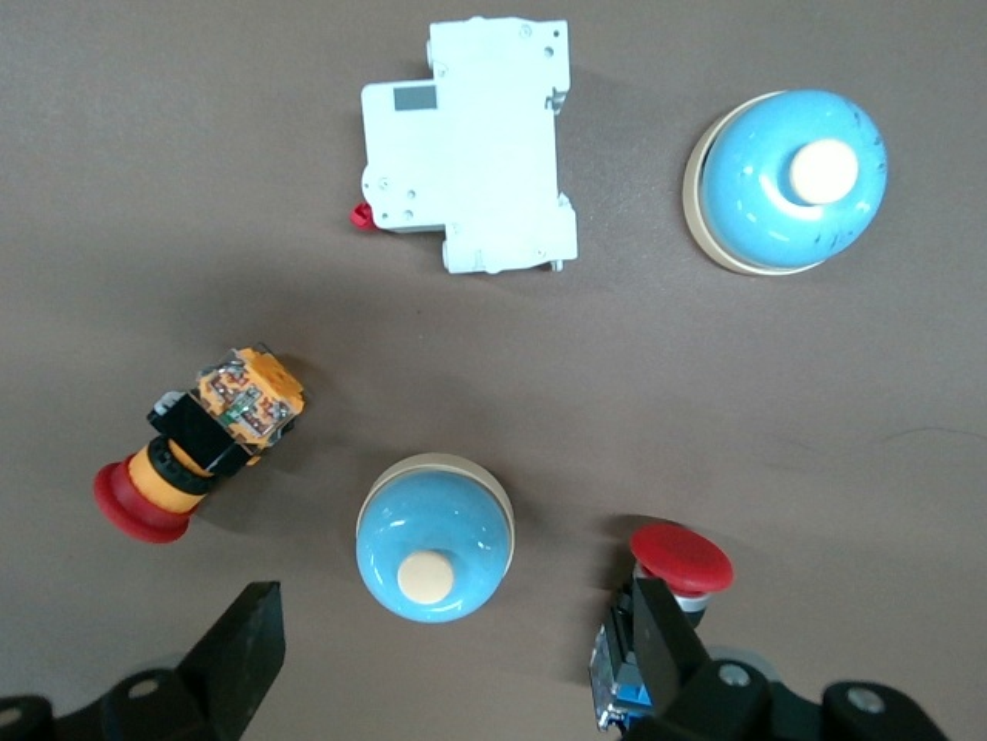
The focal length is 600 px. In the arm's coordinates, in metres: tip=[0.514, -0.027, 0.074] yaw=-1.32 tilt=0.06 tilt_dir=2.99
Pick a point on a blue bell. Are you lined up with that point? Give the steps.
Blue bell: pixel (434, 539)
Spot straight below the gripper: (468, 516)
Gap right in the picture ≈ -0.012 m
Gap up in the picture ≈ -0.007 m
Picture right, in the arm's axes = (cos(yaw), sin(yaw)) = (cos(-1.32), sin(-1.32)) = (0.248, -0.969)
Picture up, in the arm's axes = (-sin(yaw), cos(yaw)) = (0.969, 0.248)
Move = gap right × picture right + gap up × picture up = -0.012 × (0.248, -0.969) + (-0.007) × (0.969, 0.248) = (-0.010, 0.010) m
Target = tip + move = (0.514, -0.027) + (-0.010, 0.010) = (0.504, -0.017) m
Distance to move = √((-0.010)² + 0.010²) = 0.014 m
Lined up (within 0.02 m)? 0.014 < 0.02, so yes
